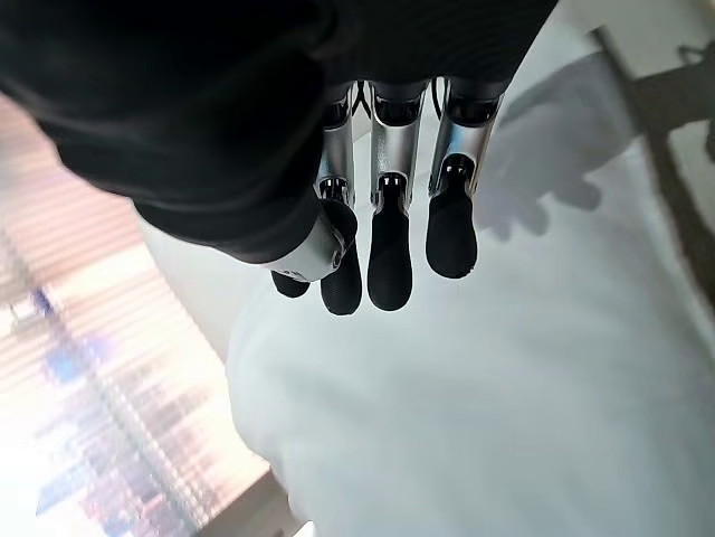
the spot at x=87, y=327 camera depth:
1.17 m
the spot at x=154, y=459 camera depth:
1.12 m
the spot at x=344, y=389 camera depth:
0.30 m
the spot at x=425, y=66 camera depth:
0.08 m
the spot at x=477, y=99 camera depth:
0.12 m
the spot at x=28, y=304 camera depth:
1.13 m
